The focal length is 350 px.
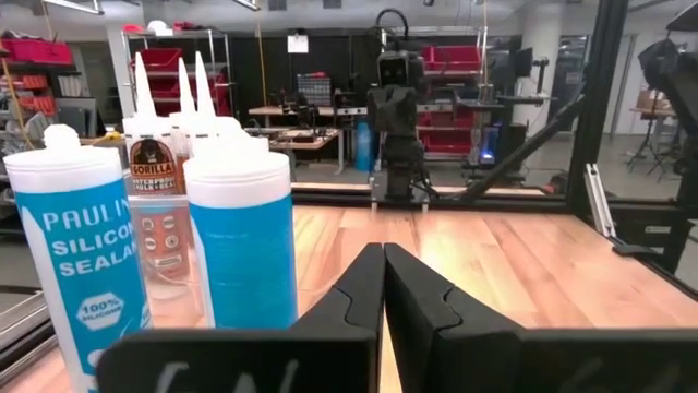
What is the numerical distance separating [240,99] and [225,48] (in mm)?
736

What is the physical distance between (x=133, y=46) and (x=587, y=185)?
607.5 cm

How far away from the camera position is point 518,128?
437.5cm

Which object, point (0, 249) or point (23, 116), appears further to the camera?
point (0, 249)

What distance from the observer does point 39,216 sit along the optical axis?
0.174 meters

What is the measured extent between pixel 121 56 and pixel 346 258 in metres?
5.980

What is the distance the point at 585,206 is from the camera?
2.327 ft

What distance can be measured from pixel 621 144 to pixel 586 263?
5.385 meters

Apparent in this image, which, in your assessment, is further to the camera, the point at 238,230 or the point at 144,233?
the point at 144,233

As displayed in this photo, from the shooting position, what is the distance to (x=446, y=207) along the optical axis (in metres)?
0.765

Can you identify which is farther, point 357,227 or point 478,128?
point 478,128

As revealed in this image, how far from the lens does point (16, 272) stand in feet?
7.400

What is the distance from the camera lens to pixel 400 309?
0.267ft

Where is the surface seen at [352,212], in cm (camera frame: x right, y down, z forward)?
(0.2, 2.6, 75.6)

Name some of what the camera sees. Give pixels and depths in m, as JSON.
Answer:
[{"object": "blue tubes", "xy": [236, 236], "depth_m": 0.160}]

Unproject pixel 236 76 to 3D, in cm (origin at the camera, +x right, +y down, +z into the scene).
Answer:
(-173.4, -184.1, 526.3)

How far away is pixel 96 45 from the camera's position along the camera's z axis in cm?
493.0

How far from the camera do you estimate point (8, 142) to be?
238.3cm
